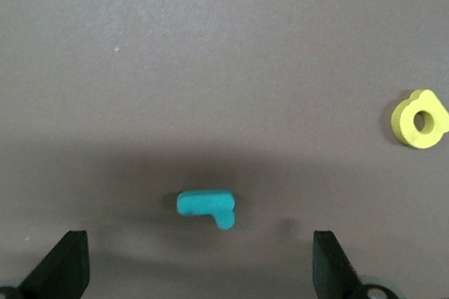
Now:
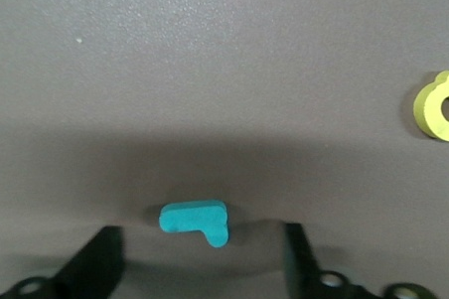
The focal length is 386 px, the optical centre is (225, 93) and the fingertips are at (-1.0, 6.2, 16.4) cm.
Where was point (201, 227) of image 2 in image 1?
[212, 211]
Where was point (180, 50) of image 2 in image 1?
[200, 61]
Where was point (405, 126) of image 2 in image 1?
[384, 134]
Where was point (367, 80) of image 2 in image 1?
[354, 95]
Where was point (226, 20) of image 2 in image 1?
[240, 38]
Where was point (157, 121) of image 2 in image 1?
[178, 122]
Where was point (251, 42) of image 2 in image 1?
[260, 58]
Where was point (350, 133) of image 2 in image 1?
[338, 138]
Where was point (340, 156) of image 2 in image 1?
[330, 158]
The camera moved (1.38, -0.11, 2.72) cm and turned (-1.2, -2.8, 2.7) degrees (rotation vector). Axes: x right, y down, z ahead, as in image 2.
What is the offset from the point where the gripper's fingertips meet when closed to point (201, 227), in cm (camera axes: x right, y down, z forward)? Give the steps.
Same point in image 1: (212, 211)
Lens distortion: small
With the camera's turn undone = (212, 211) rotated by (1.2, 2.8, -2.7) degrees = (236, 202)
Shift in x = 236 - 201 = 35 px
Pixels from centre = 236 - 225 = 11 px
Depth = (focal length * move right - pixels from centre * move ahead) / shift = (386 * 1.38 - 11 * 2.72) / 35 = (532.68 - 29.92) / 35 = 502.76 / 35 = 14.4 cm
Right of the camera = (x - centre x) * depth / focal length = (201 - 225) * 14.4 / 386 = -0.9 cm
Down from the camera = (y - centre y) * depth / focal length = (227 - 93) * 14.4 / 386 = 5.0 cm
From the fingertips = (right, down, depth) - fingertips = (-0.9, 5.0, 14.4) - (-1.0, 6.2, 16.4) = (0.1, -1.2, -2.0) cm
Between the fingers? maybe
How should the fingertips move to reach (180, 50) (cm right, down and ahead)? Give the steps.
Same point in image 1: (200, 61)
Lens distortion: small
With the camera's turn undone = (200, 61) rotated by (1.2, 2.8, -2.7) degrees = (217, 54)
Shift in x = 217 - 180 = 37 px
Pixels from centre = 217 - 225 = -8 px
Depth = (focal length * move right - pixels from centre * move ahead) / shift = (386 * 1.38 - (-8) * 2.72) / 37 = (532.68 - (-21.76)) / 37 = 554.44 / 37 = 15.0 cm
Right of the camera = (x - centre x) * depth / focal length = (180 - 225) * 15.0 / 386 = -1.7 cm
Down from the camera = (y - centre y) * depth / focal length = (50 - 93) * 15.0 / 386 = -1.7 cm
From the fingertips = (right, down, depth) - fingertips = (-1.7, -1.7, 15.0) - (-1.0, 6.2, 16.4) = (-0.7, -7.9, -1.4) cm
Between the fingers? no
